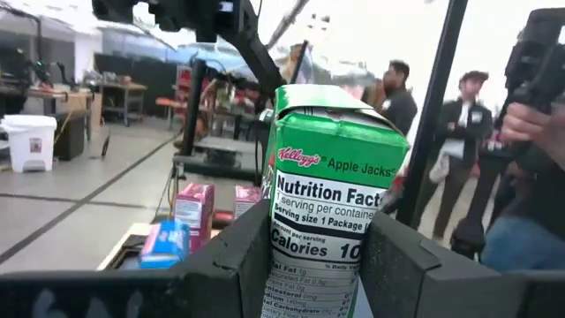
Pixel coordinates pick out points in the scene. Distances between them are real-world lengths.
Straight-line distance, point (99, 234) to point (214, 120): 222.7 cm.
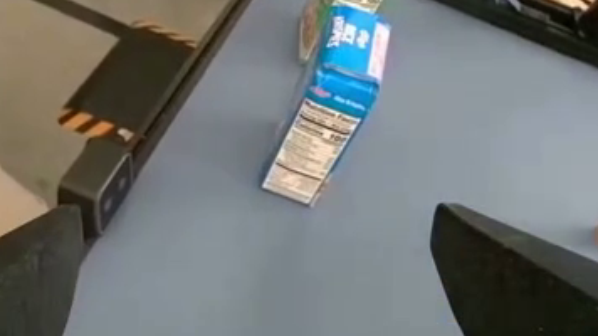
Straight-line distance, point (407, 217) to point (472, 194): 7.2 cm.
